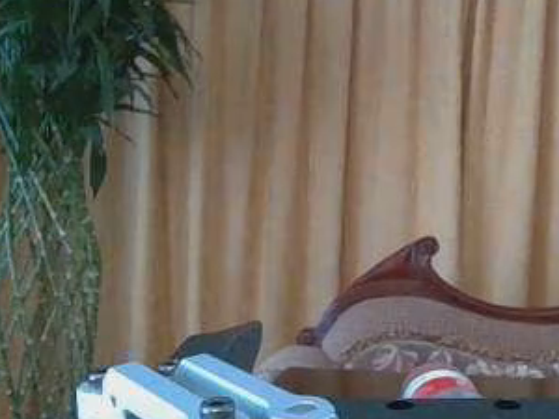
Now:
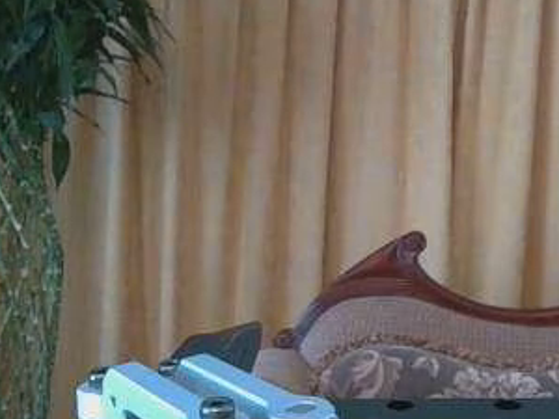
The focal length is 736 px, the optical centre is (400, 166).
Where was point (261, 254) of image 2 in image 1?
[281, 259]
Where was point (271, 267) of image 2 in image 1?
[290, 271]
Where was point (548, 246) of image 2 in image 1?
[552, 251]
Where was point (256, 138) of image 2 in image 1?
[276, 150]
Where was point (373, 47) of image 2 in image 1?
[386, 64]
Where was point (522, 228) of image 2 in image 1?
[528, 233]
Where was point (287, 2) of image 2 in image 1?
[305, 22]
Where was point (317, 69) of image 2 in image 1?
[334, 85]
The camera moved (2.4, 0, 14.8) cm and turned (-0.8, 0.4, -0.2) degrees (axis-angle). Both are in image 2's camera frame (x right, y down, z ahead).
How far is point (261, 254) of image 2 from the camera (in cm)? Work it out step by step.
Same point in image 1: (281, 259)
Lens distortion: small
Without the rotation = (281, 259) rotated by (0.8, -0.4, 0.2) degrees = (276, 248)
Parallax in x = 276 - 261 = 15 px
Pixels from centre = 276 - 400 = -124 px
Depth = (focal length · move right - pixels from centre · move ahead) / parallax = (736 · 2.4 - (-124) · 14.8) / 15 = (1766.4 - (-1835.2)) / 15 = 3601.6 / 15 = 240.1 cm
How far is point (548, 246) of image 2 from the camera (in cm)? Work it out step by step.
Same point in image 1: (552, 251)
Lens distortion: small
Without the rotation = (552, 251) rotated by (0.8, -0.4, 0.2) degrees = (546, 241)
Parallax in y = 241 - 246 = -5 px, too small to triangulate
Depth by eye ≈ 236.6 cm
